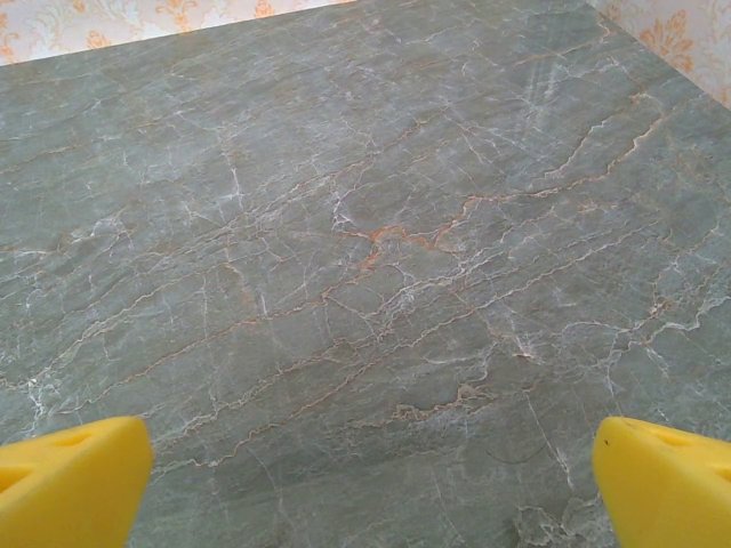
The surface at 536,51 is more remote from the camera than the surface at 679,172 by 81 millimetres.
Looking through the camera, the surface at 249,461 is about 149 millimetres away.
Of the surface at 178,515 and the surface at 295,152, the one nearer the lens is the surface at 178,515.
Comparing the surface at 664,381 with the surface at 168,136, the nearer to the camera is the surface at 664,381.
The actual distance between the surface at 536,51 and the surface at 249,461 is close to 298 millimetres.
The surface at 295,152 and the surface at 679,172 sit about 196 millimetres from each other.
